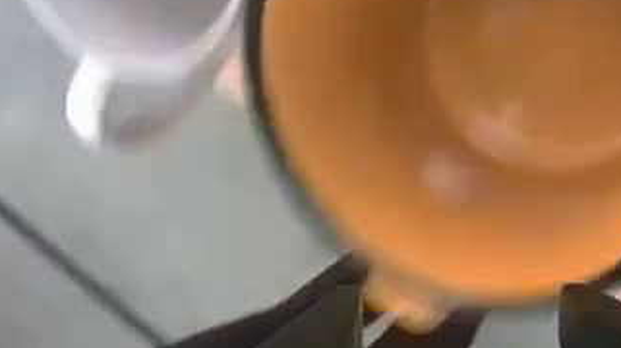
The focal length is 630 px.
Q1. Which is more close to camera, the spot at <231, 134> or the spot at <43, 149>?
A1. The spot at <231, 134>

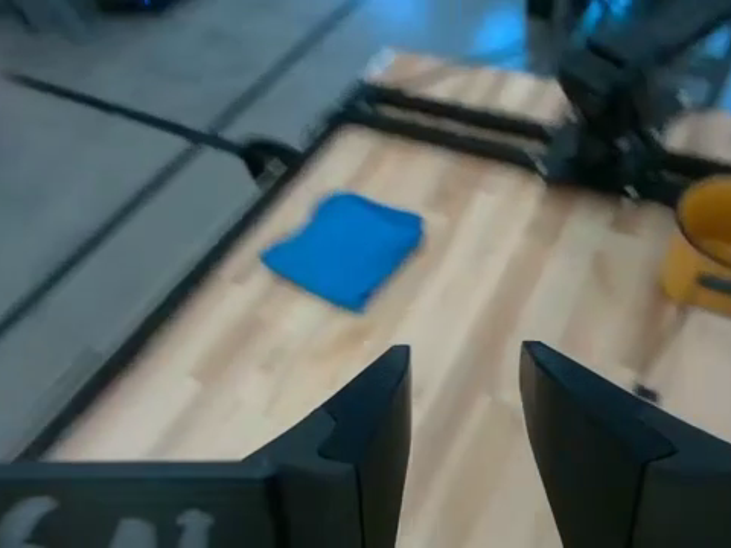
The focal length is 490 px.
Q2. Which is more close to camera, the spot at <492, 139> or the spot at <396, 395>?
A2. The spot at <396, 395>

